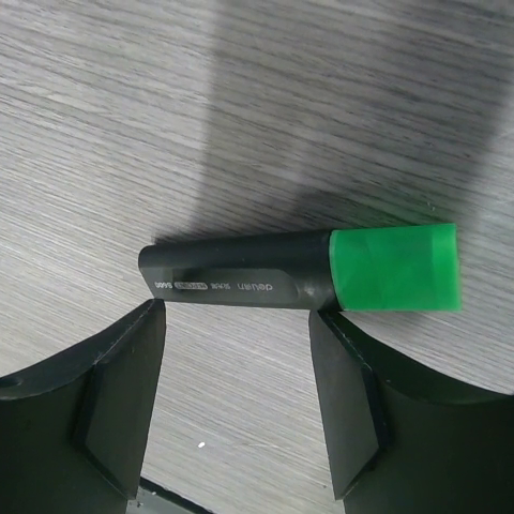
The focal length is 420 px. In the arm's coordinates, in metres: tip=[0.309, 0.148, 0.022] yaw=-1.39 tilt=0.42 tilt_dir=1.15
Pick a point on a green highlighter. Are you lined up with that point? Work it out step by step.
Green highlighter: at (305, 272)
Where the gripper would land: (235, 307)
Offset right in the image ~ 0.023 m
Offset up in the image ~ 0.027 m
Image right, in the arm's axes = (cos(yaw), sin(yaw)) = (cos(-1.39), sin(-1.39)) = (0.180, -0.984)
Image up, in the arm's axes = (-sin(yaw), cos(yaw)) = (0.984, 0.180)
Move = offset right * image right + offset up * image up = 0.023 * (0.180, -0.984) + 0.027 * (0.984, 0.180) = (0.031, -0.018) m
Goal = tip + move = (0.309, 0.148) + (0.031, -0.018) = (0.340, 0.130) m
Length of the move = sqrt(0.031**2 + (-0.018)**2) = 0.036 m
Lined up (within 0.02 m)? 0.036 >= 0.02, so no
